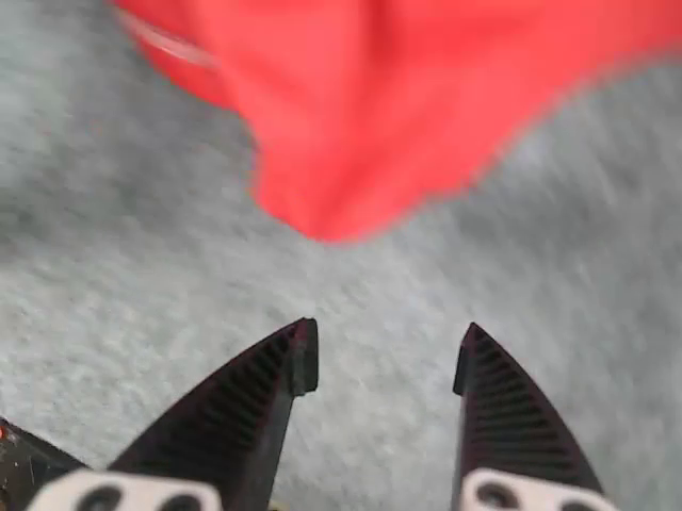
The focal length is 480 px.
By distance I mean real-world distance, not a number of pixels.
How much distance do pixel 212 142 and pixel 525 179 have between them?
4.61 inches

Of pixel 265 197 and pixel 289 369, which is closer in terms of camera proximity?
pixel 289 369

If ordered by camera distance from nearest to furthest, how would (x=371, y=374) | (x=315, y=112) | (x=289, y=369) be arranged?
(x=289, y=369) → (x=315, y=112) → (x=371, y=374)

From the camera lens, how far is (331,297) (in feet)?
0.663

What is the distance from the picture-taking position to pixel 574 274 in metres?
0.197

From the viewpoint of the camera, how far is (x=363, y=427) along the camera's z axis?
0.752 ft

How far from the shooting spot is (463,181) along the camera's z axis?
18.1 centimetres

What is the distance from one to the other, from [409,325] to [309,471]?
3.75 inches

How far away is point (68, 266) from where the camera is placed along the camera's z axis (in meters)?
0.199

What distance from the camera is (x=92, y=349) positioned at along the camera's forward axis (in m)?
0.215

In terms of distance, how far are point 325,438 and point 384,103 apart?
15.6 cm

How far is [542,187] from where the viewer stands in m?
0.183

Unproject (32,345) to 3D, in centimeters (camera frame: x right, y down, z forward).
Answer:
(-13.4, 4.1, 21.4)

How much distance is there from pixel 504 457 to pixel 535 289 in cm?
13.0

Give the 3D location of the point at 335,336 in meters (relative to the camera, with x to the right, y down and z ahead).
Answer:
(-0.001, 0.037, 0.210)

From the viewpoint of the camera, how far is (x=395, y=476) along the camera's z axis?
0.241 metres

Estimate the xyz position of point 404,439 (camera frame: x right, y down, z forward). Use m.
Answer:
(0.032, 0.090, 0.231)

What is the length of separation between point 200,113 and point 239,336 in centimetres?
9.4

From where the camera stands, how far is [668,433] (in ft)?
0.752

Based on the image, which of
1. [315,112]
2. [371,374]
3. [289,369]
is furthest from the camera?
[371,374]

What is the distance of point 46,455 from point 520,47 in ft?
0.878

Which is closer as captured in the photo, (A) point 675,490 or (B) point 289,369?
(B) point 289,369

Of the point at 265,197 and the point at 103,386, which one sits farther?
the point at 103,386
